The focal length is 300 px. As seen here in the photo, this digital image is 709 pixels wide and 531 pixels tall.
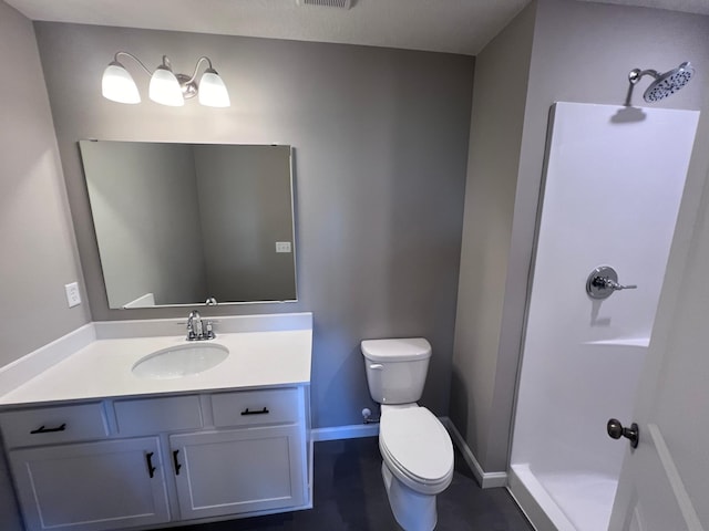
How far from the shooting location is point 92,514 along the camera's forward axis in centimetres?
129

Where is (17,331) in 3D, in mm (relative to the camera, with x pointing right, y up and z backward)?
(-1393, -272, -1228)

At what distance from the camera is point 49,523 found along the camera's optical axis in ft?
4.19

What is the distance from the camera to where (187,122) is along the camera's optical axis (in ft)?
4.90

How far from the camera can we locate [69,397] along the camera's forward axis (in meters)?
1.14

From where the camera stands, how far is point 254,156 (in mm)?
1554

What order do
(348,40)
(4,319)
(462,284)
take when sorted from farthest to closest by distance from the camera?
1. (462,284)
2. (348,40)
3. (4,319)

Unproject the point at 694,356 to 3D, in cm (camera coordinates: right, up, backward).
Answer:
(68, -18, -60)

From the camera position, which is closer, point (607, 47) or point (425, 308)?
point (607, 47)

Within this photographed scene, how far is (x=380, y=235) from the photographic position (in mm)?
1734

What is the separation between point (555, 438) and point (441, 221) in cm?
130

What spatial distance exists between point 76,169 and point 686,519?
2.42m

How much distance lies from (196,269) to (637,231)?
2.19 metres

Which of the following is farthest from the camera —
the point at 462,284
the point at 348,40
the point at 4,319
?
the point at 462,284

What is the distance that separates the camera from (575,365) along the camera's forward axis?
1486mm

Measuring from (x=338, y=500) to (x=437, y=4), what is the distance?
7.74 ft

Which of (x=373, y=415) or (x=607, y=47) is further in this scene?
(x=373, y=415)

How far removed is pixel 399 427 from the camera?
148cm

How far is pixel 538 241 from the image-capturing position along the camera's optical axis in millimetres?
1336

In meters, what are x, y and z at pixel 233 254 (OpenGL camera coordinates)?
(-0.67, 0.06, -1.64)

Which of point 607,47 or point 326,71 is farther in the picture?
point 326,71

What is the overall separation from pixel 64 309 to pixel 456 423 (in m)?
2.28

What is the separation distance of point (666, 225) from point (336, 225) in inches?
62.0
